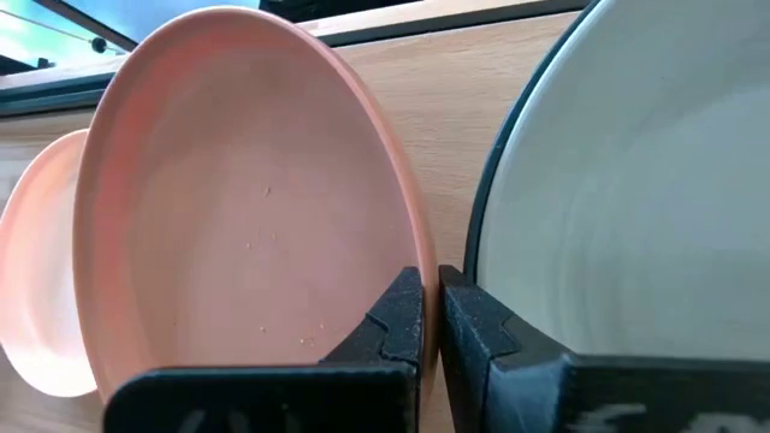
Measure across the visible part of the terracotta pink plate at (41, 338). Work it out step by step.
Real size ≈ 18.0 cm
Opposite edges: (40, 154), (49, 394)
Size in the image = √((49 - 40)² + (394 - 154)²) = 240 px
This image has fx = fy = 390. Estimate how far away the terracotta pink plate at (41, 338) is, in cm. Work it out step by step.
Depth = focal length · real size / size in the image = 390 · 18.0 / 240 = 29.2 cm
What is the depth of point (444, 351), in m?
0.089
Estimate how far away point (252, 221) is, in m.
0.159
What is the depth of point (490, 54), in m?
0.158
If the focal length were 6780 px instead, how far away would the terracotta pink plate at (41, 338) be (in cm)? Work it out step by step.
Depth = focal length · real size / size in the image = 6780 · 18.0 / 240 = 508.5 cm
